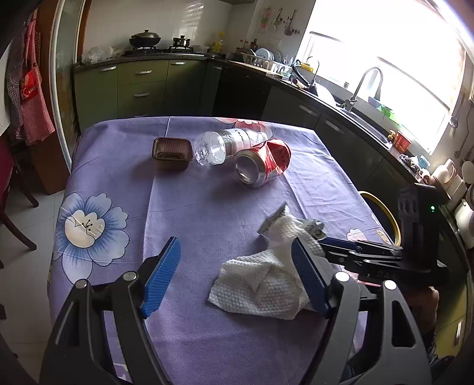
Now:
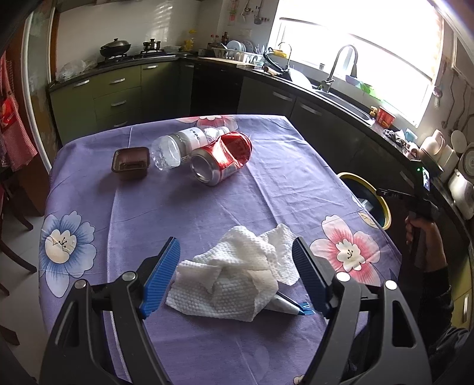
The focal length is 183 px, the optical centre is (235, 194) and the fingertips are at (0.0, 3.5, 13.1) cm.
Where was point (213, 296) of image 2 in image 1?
[257, 294]
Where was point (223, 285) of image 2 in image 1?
[270, 283]
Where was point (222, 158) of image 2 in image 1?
[267, 162]
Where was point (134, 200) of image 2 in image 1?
[173, 191]
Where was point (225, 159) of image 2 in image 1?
[269, 164]
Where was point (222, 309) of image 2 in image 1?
[266, 306]
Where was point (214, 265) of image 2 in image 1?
[262, 263]
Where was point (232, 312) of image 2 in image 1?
[276, 310]
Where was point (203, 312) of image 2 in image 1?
[246, 309]
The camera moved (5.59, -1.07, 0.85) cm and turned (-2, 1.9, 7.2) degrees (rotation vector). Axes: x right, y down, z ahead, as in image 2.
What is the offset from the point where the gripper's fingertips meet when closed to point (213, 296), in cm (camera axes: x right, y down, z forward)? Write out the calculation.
In image 1: (257, 294)
Lens distortion: too large to triangulate
Depth by eye ≈ 17.5 cm
Right of the camera ≈ -2.4 cm
Down from the camera ≈ 11.2 cm
Offset = (right, down, depth) - fingertips = (-2.4, 11.2, 17.5) - (0.0, 3.5, 13.1) = (-2.4, 7.7, 4.4) cm
Between the fingers? no
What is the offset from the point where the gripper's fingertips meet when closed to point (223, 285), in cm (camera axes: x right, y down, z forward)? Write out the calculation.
In image 1: (270, 283)
Lens distortion: too large to triangulate
Depth by eye ≈ 17.5 cm
Right of the camera ≈ -1.2 cm
Down from the camera ≈ 9.6 cm
Offset = (right, down, depth) - fingertips = (-1.2, 9.6, 17.5) - (0.0, 3.5, 13.1) = (-1.2, 6.1, 4.4) cm
Between the fingers? no
